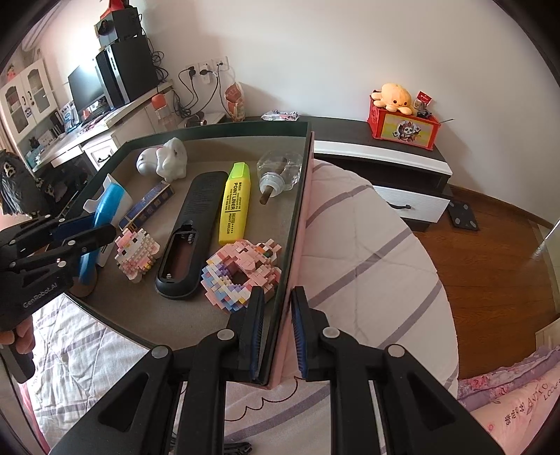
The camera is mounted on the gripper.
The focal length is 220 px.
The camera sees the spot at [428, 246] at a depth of 95.1 centimetres.
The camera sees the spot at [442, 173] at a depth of 72.1 centimetres.
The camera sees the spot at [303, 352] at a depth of 7.2 centimetres.
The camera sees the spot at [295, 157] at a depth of 22.6 centimetres.
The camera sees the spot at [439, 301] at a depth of 13.8 centimetres.
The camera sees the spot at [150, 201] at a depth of 21.5 centimetres.
